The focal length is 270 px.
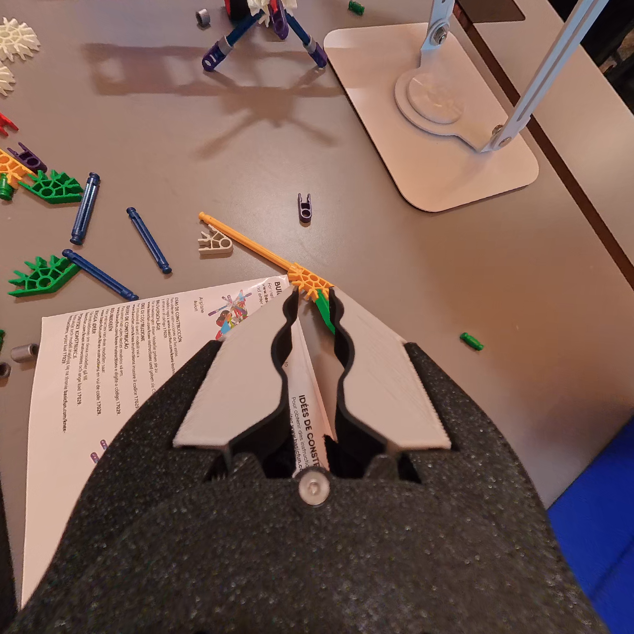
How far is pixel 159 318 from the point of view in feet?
0.538

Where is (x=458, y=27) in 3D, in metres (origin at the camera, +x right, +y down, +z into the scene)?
(0.170, -0.348, 0.320)

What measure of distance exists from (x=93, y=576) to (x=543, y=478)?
0.261 m

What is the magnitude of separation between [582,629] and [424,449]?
0.031 meters

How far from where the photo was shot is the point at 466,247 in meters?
0.236

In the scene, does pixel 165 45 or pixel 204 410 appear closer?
pixel 204 410

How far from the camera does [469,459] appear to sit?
6.0 centimetres

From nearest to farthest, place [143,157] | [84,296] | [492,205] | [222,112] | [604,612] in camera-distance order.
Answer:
[604,612], [84,296], [143,157], [222,112], [492,205]

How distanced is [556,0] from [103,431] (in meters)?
2.266

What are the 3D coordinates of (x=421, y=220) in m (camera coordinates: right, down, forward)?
(0.093, -0.086, 0.236)

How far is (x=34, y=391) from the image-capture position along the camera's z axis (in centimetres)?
13.9

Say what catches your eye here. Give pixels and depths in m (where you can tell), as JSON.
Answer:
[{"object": "purple clip", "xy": [305, 204], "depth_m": 0.215}, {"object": "green rod", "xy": [326, 310]}, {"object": "long orange rod", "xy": [247, 241], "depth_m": 0.195}, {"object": "grey connector", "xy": [215, 244], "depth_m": 0.195}, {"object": "printed leaflet", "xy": [101, 341], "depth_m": 0.154}, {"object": "orange fan-shaped connector", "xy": [310, 278], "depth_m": 0.196}]

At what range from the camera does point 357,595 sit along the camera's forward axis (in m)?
0.039

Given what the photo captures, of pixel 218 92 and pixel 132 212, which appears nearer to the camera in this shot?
pixel 132 212

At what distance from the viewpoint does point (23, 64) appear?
0.682 ft

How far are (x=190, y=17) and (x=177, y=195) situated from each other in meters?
0.197

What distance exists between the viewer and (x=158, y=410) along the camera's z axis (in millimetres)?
70

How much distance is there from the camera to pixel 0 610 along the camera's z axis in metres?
0.123
